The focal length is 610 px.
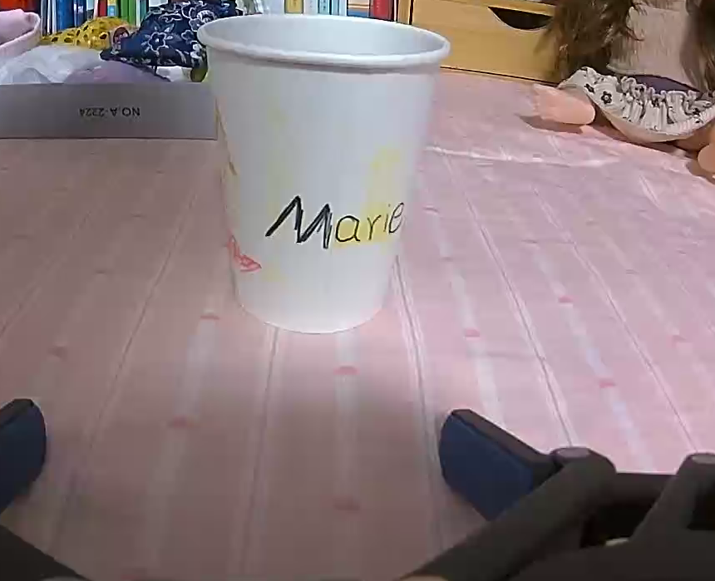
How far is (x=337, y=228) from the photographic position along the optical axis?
0.178m

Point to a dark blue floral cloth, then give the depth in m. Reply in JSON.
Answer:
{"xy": [163, 41], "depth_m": 0.352}

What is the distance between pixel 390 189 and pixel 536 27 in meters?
0.503

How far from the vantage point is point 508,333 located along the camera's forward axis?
21.0 centimetres

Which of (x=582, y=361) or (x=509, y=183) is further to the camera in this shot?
(x=509, y=183)

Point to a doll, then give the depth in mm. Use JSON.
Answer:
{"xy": [662, 20], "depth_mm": 439}

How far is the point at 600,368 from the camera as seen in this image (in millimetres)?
198

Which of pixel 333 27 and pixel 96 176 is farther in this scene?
pixel 96 176

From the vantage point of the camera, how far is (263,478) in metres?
0.144

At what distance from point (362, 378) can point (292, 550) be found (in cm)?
6.4

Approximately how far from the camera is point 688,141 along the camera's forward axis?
0.430 m

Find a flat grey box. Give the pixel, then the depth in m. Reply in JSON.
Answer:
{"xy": [55, 113], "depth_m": 0.327}

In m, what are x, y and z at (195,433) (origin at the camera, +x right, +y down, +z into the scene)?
(-0.041, 0.037, 0.154)

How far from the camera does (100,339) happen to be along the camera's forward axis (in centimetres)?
18.1

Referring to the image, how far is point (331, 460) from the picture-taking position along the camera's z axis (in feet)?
0.500

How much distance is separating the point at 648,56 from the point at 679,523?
1.569 ft

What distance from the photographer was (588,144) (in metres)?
0.422

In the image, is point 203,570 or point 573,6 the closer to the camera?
point 203,570

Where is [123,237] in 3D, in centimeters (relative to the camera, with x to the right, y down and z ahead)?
(-9.4, -2.1, 23.8)

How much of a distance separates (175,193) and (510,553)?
24.7 centimetres
